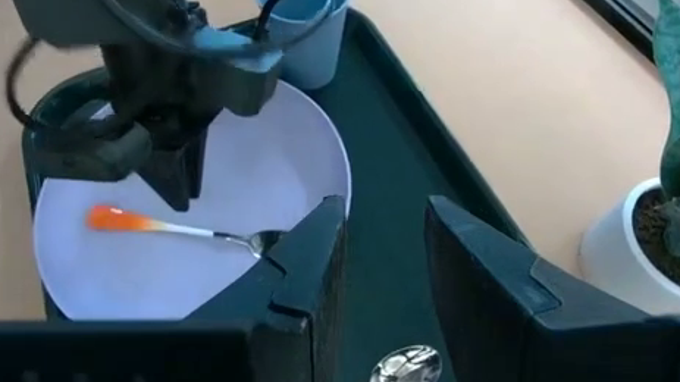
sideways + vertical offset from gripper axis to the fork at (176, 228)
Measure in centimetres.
left by 15.7, then down by 15.5
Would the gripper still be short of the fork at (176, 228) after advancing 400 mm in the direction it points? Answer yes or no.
no
